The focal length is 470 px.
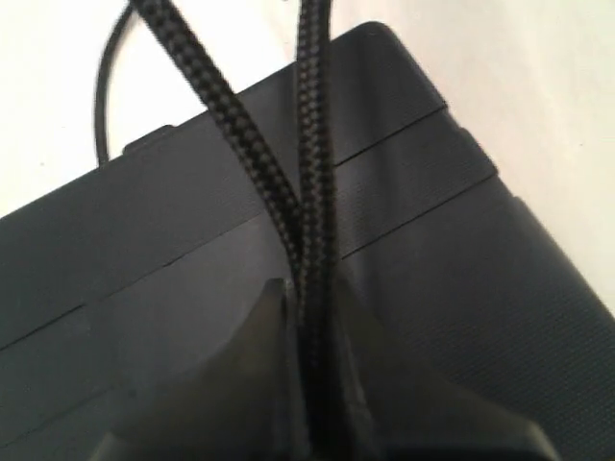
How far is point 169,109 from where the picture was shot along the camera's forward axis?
0.300m

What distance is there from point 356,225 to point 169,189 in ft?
0.281

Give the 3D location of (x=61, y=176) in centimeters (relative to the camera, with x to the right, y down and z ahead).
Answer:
(-15.2, -2.1, 29.8)

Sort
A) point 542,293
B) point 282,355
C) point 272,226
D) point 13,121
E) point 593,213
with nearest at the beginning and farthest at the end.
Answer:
point 282,355, point 542,293, point 272,226, point 593,213, point 13,121

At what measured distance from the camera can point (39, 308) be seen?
204mm

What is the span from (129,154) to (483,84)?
0.646 ft

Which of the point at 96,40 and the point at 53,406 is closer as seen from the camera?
the point at 53,406

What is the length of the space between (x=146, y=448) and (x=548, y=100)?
0.275 meters

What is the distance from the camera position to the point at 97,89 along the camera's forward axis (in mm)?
312

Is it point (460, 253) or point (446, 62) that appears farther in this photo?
point (446, 62)

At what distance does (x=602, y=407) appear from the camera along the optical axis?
159 mm

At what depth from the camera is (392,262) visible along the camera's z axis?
185mm

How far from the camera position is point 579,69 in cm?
26.6

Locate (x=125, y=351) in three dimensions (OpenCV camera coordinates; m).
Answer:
(-0.074, 0.059, 0.197)

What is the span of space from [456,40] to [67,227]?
0.771 feet

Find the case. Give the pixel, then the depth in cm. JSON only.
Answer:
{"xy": [461, 289], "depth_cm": 17.8}

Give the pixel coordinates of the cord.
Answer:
(241, 126)

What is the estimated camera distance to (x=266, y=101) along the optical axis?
220mm

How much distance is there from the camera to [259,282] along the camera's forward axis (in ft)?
0.646
